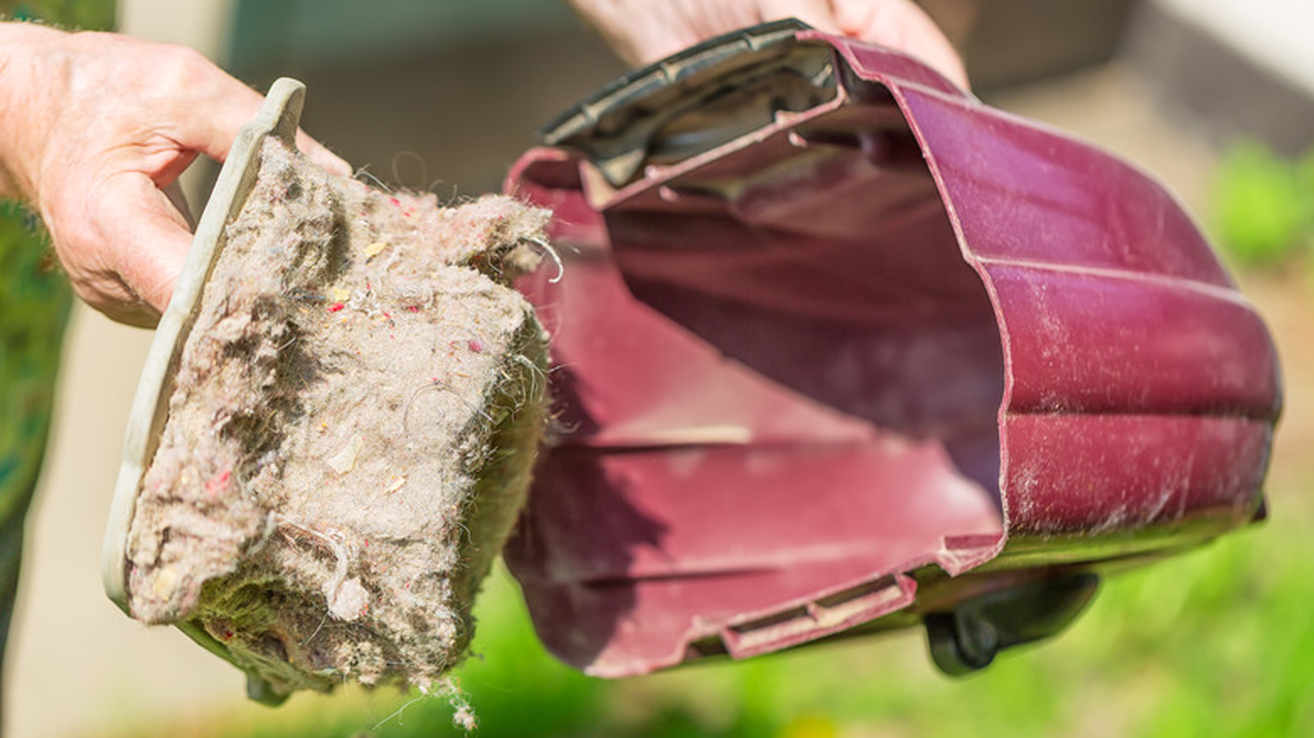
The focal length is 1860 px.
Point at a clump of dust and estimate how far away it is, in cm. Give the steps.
Pixel: (344, 432)
Endpoints: (273, 689), (410, 194)
Apparent size = √((410 - 273)² + (689 - 194)²) = 514 px
Real size ≈ 14.1 cm
Distance = focal length × real size / apparent size = 1860 × 14.1 / 514 = 51.0 cm
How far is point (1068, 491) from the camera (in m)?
0.552
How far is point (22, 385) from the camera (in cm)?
69.7
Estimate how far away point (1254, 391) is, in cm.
64.4
